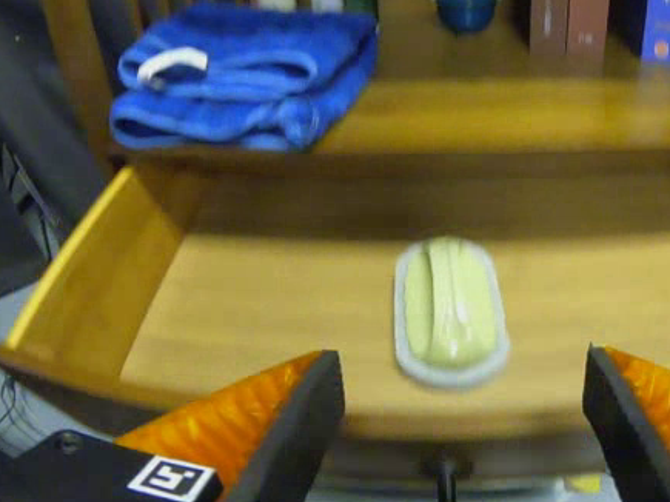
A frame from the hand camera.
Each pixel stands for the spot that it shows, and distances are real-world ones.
[INFO] distance from the spot at pixel [664, 190] to the spot at pixel [264, 262]: 38.1 cm.
[INFO] depth reading for the spot at pixel [664, 190]: 40.4 cm.
[INFO] the spot at pixel [529, 354] depth (from camera): 32.6 cm.
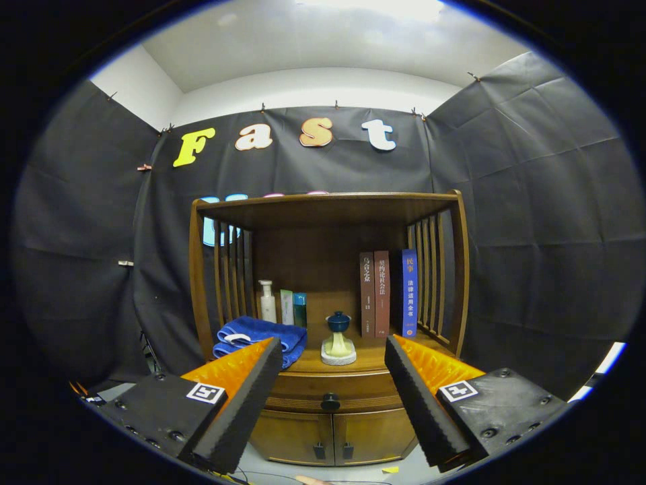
[INFO] distance from the spot at pixel [345, 101] to the spot at pixel [283, 259]: 142.3 cm.
[INFO] depth reading for the spot at pixel [283, 259]: 76.7 cm.
[INFO] the spot at pixel [345, 101] depth (from camera): 131.9 cm.
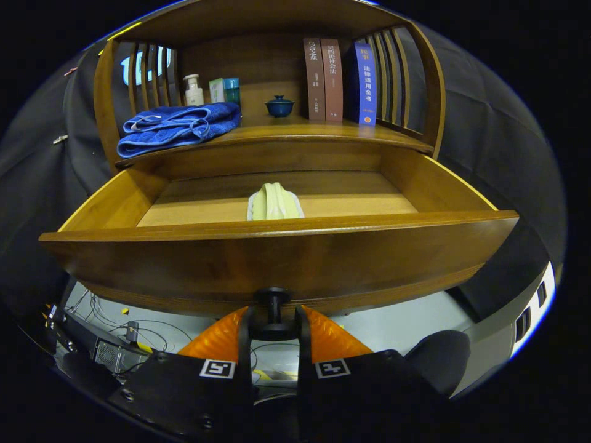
[INFO] distance from the spot at pixel [351, 114] to the spot at pixel [339, 83]: 10.5 cm.
[INFO] depth reading for the spot at pixel [214, 119]: 26.5 cm.
[INFO] the spot at pixel [133, 296] depth (from camera): 13.2 cm.
